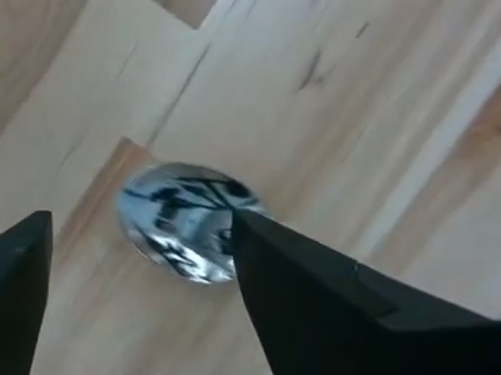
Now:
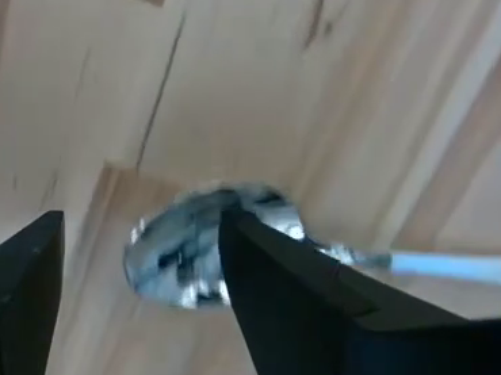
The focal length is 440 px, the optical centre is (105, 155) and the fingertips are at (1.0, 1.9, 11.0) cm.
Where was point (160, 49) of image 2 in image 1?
[187, 61]
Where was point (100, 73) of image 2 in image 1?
[137, 69]
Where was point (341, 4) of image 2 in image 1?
[331, 66]
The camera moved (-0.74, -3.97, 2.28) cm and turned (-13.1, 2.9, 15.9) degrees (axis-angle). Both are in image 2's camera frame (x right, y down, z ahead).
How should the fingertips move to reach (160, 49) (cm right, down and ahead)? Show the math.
In image 1: (187, 61)
Lens distortion: small
Corrected for the turn = (187, 61) rotated by (13.1, -2.9, -15.9) degrees = (125, -67)
Parallax in y = -67 − 49 = -116 px
Pixels from centre = -67 − 155 = -222 px
Depth = (focal length × move down − pixels from centre × move ahead) ÷ parallax = (440 × (-3.97) − (-222) × 2.28) ÷ (-116) = (-1746.8 − (-506.16)) ÷ (-116) = -1240.64 ÷ (-116) = 10.7 cm
Right of the camera = (x − centre x) × depth ÷ focal length = (160 − 105) × 10.7 ÷ 440 = 1.3 cm
Down from the camera = (y − centre y) × depth ÷ focal length = (49 − 155) × 10.7 ÷ 440 = -2.6 cm
From the fingertips = (right, down, depth) − fingertips = (1.3, -2.6, 10.7) − (1.0, 1.9, 11.0) = (0.3, -4.5, -0.3) cm
Between the fingers? no
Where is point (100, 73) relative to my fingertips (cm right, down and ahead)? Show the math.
In image 1: (137, 69)
Lens distortion: small
Corrected for the turn = (137, 69) rotated by (13.1, -2.9, -15.9) degrees = (75, -44)
Parallax in y = -44 − 73 = -117 px
Pixels from centre = -44 − 155 = -199 px
Depth = (focal length × move down − pixels from centre × move ahead) ÷ parallax = (440 × (-3.97) − (-199) × 2.28) ÷ (-117) = (-1746.8 − (-453.72)) ÷ (-117) = -1293.08 ÷ (-117) = 11.1 cm
Right of the camera = (x − centre x) × depth ÷ focal length = (100 − 105) × 11.1 ÷ 440 = -0.1 cm
Down from the camera = (y − centre y) × depth ÷ focal length = (73 − 155) × 11.1 ÷ 440 = -2.1 cm
From the fingertips = (right, down, depth) − fingertips = (-0.1, -2.1, 11.1) − (1.0, 1.9, 11.0) = (-1.1, -4.0, 0.1) cm
Between the fingers? no
